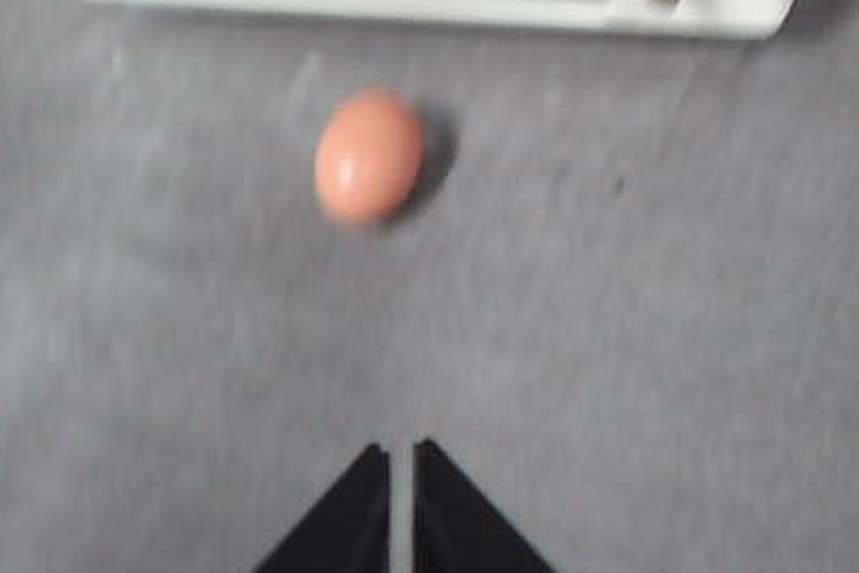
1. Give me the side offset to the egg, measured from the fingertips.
0.012 meters left
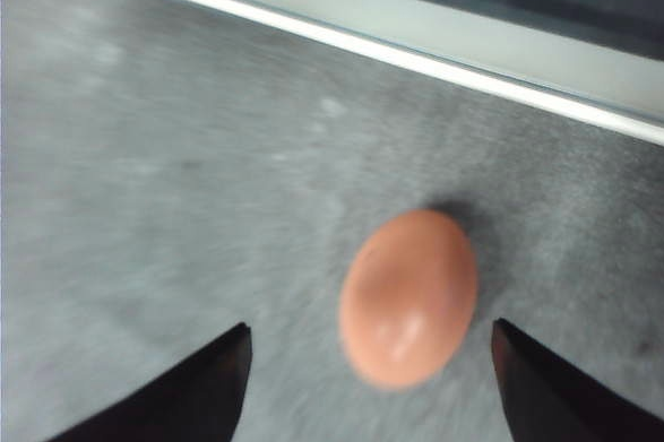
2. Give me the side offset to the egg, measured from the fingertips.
0.011 meters right
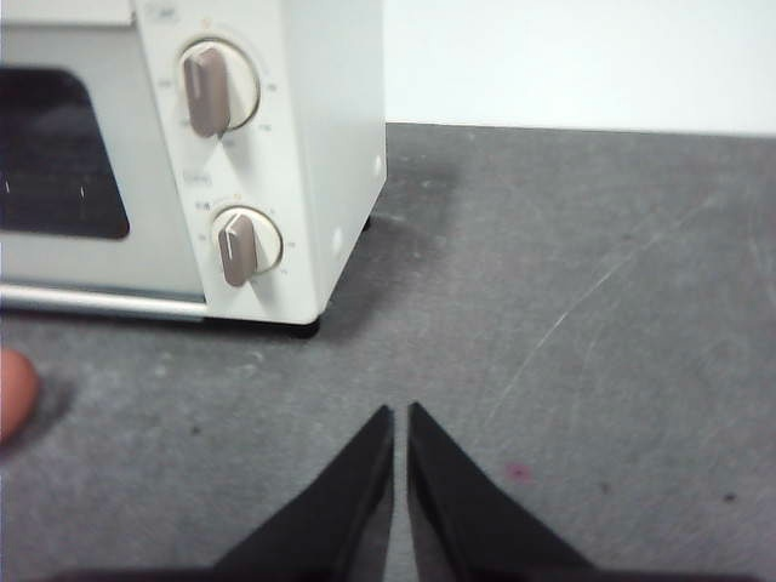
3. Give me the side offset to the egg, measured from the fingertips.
0.184 meters left
